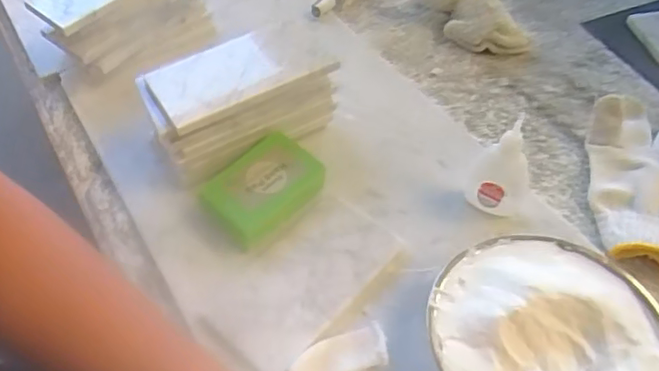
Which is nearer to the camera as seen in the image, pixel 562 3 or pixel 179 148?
pixel 179 148

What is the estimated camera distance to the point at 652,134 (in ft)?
1.86

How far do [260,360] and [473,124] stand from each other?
1.005 feet

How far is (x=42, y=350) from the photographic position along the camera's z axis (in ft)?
1.03

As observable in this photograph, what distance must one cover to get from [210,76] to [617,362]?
350 millimetres

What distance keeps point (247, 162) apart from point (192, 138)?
5.0 cm

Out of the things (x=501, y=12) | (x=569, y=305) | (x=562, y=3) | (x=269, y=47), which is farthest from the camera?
(x=562, y=3)

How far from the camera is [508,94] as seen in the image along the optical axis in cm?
60.3

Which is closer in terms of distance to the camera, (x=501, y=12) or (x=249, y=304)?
(x=249, y=304)

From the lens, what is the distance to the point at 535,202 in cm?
51.4

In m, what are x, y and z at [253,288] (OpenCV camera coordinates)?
(-0.059, 0.077, 0.441)

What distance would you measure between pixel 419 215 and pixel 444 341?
128 millimetres

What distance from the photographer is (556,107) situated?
593 mm

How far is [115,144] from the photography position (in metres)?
0.54

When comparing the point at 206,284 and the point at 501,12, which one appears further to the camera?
the point at 501,12

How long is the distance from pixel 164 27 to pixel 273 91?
0.624ft

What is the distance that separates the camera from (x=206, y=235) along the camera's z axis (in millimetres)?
471

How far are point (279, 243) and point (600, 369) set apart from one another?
0.23m

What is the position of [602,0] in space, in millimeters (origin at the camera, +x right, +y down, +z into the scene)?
(294, -203, 696)

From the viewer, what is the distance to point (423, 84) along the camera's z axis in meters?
0.61

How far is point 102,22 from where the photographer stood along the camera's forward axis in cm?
54.0

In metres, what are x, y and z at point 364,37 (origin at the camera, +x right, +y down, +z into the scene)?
(0.034, -0.159, 0.648)

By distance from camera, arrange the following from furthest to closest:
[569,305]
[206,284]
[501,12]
[501,12], [206,284], [569,305]
